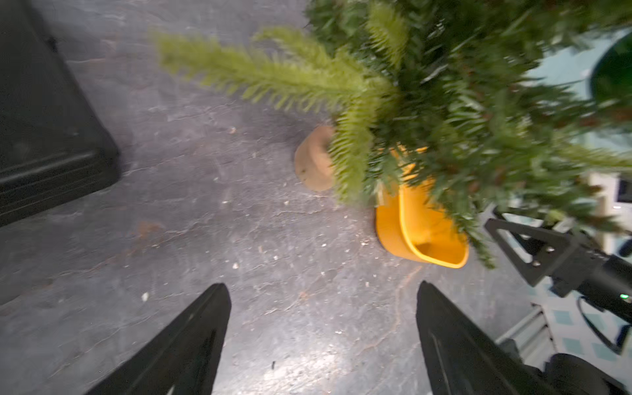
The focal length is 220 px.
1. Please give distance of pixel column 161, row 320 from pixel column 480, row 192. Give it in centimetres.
approximately 26.0 centimetres
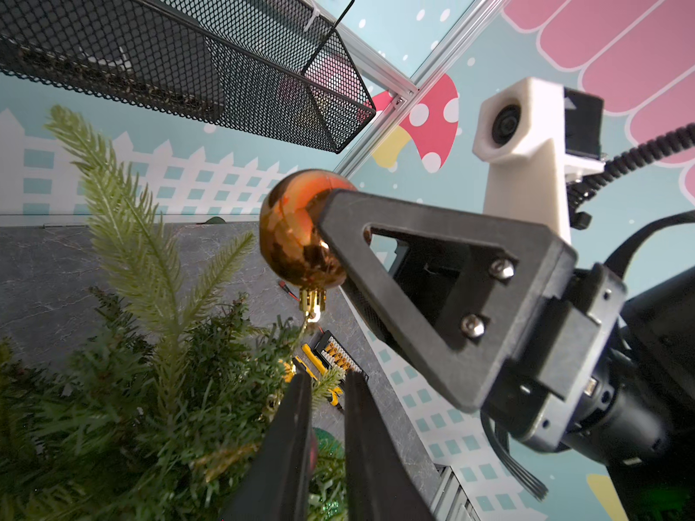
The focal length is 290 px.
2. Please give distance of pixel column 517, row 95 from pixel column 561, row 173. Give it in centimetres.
approximately 4.2 centimetres
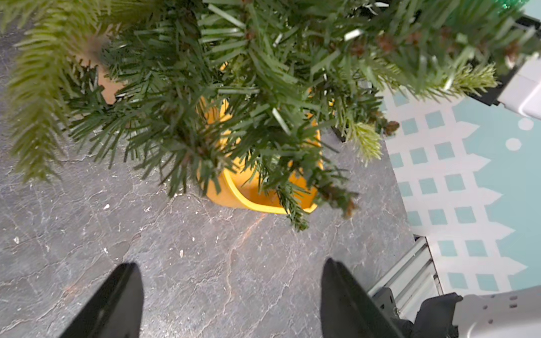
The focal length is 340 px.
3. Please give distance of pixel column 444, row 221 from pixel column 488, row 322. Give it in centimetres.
approximately 37.0 centimetres
